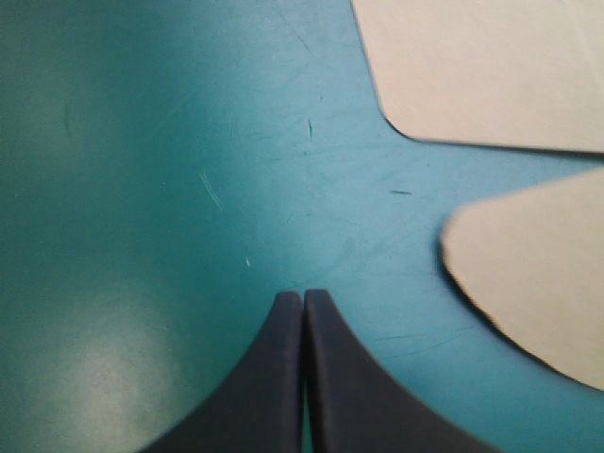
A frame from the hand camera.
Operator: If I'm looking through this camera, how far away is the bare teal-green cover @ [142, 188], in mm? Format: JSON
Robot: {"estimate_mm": 204}
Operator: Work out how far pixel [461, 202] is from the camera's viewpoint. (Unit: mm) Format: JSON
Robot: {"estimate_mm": 202}
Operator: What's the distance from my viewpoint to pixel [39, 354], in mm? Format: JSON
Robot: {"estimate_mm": 189}
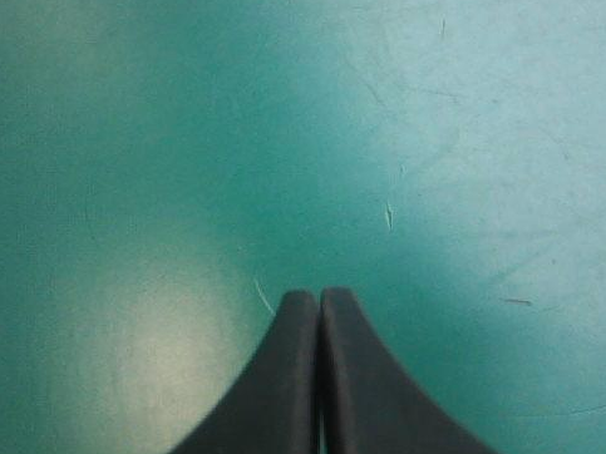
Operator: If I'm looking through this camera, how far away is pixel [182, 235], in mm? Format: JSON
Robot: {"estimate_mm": 228}
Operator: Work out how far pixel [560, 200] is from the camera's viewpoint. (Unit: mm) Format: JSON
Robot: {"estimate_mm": 206}
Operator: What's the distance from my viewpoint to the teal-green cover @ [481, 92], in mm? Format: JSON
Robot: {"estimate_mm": 211}
